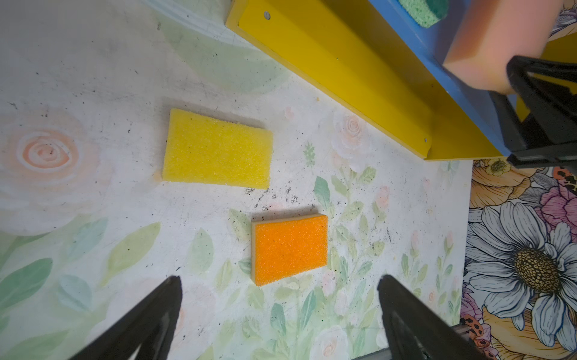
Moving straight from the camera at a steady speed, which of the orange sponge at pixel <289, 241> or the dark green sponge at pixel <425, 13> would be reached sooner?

the dark green sponge

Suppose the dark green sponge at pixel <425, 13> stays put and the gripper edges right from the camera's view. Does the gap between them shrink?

yes

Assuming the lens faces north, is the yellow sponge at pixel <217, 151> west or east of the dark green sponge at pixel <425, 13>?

west

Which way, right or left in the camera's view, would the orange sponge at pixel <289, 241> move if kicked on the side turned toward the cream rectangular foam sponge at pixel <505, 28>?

left

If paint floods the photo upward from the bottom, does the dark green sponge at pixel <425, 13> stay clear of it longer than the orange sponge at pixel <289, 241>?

yes

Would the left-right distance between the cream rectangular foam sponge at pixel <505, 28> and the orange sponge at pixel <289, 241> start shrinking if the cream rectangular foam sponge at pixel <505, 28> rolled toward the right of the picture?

no

